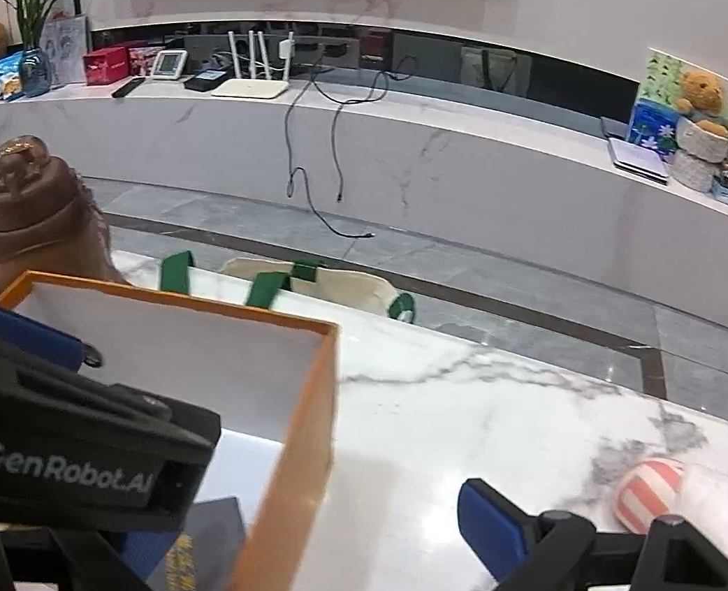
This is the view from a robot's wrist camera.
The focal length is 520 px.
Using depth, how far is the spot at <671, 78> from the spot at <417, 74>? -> 71.1 centimeters
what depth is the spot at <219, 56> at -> 146.1 centimeters
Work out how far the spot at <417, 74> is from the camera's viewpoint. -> 141.4 centimeters
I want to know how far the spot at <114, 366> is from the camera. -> 33.3 centimeters
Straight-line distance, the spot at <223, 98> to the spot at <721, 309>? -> 143.8 centimeters
